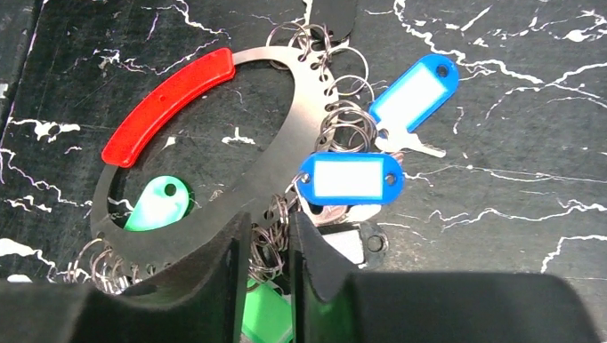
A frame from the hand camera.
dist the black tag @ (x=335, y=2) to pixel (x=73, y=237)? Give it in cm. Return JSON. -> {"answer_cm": 17.7}
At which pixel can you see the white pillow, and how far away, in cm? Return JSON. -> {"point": null, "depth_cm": null}
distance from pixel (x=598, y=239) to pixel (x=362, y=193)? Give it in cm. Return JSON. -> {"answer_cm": 9.7}
